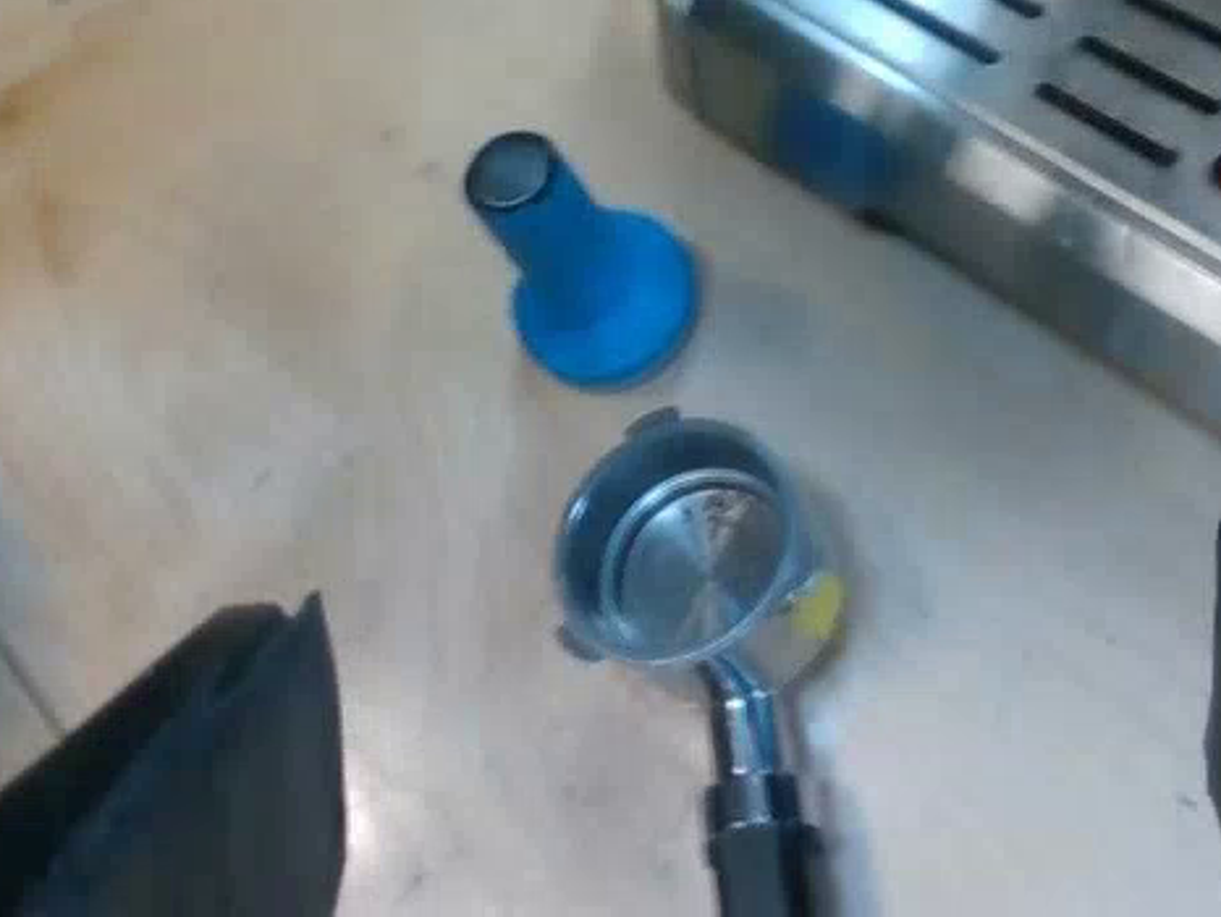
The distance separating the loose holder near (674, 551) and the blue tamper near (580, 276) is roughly 71 mm.
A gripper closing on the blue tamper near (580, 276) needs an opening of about 43 mm.
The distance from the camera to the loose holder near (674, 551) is 374 mm.
